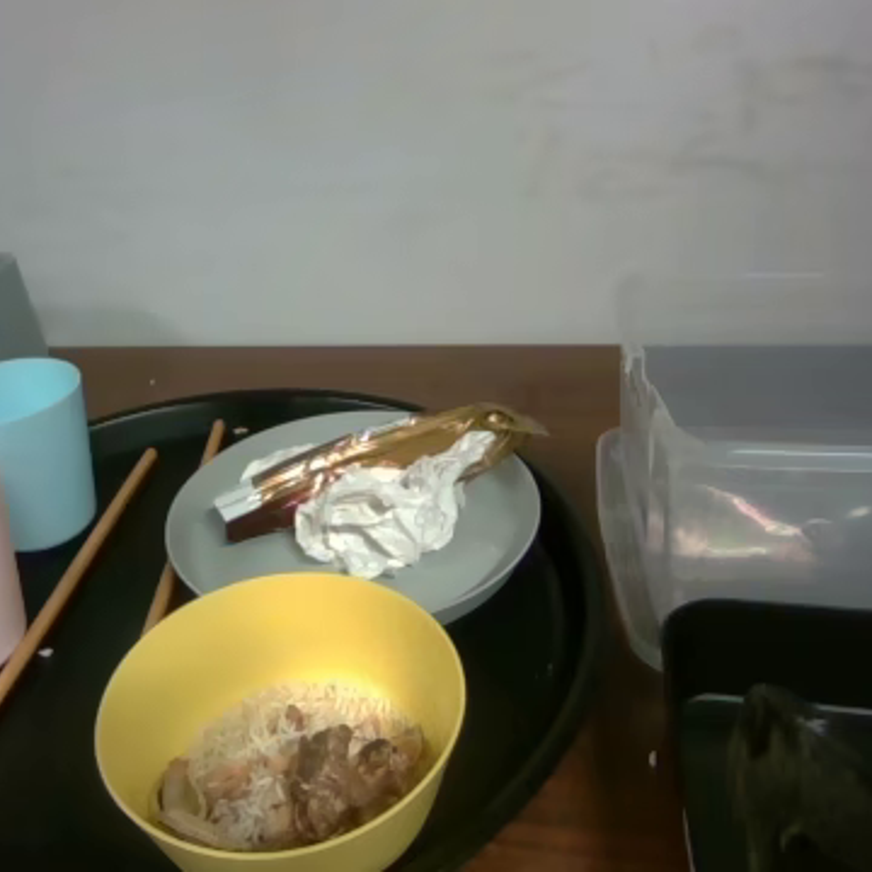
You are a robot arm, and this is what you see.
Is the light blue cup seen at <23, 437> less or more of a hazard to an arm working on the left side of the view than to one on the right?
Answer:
more
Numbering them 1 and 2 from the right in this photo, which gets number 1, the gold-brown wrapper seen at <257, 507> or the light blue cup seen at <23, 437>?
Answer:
the gold-brown wrapper
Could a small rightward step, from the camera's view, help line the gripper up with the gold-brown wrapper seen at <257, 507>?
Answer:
no
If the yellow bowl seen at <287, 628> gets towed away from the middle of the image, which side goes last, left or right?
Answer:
right
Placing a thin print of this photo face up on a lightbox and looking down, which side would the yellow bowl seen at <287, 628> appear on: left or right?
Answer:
left
